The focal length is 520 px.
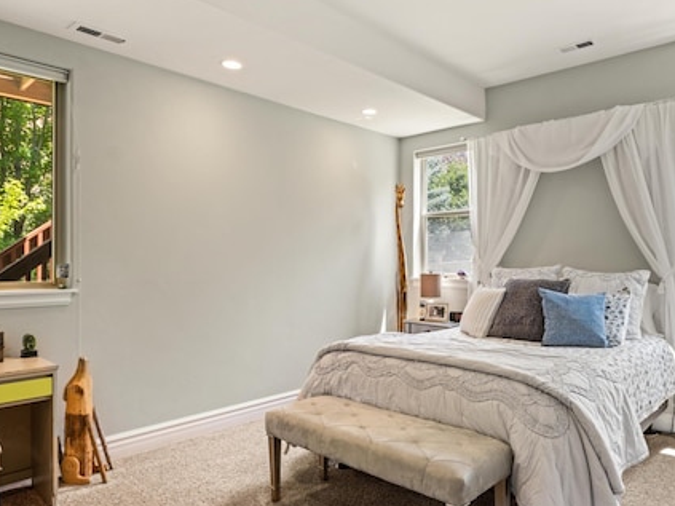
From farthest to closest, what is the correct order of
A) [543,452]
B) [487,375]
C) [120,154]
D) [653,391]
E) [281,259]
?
[281,259]
[120,154]
[653,391]
[487,375]
[543,452]

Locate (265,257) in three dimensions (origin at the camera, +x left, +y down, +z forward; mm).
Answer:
(559, 42, 4305)

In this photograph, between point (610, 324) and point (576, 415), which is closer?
point (576, 415)

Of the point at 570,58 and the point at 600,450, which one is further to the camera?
the point at 570,58

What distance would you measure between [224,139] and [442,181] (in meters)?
2.18

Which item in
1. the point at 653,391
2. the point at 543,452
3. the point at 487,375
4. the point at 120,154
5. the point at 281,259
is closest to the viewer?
the point at 543,452

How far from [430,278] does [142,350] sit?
248 centimetres

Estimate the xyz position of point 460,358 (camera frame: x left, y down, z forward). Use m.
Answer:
(-0.61, 0.52, 2.52)

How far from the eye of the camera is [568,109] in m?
4.09

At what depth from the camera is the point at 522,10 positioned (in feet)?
10.7

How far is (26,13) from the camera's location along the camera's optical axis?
3.04m

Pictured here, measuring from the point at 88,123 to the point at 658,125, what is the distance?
12.3 ft

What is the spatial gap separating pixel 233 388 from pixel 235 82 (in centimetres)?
227

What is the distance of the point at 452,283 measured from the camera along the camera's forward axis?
4.92m

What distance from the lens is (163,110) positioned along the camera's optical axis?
373 cm

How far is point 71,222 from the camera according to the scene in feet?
11.0

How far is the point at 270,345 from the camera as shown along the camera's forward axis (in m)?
4.32

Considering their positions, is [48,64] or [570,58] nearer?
[48,64]

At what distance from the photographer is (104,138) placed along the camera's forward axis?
11.4 feet

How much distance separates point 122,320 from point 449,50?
2.98 m

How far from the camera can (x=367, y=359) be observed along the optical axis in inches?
113

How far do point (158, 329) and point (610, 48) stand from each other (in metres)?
3.80

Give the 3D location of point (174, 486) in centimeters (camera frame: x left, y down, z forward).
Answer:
(88, 128, 297)
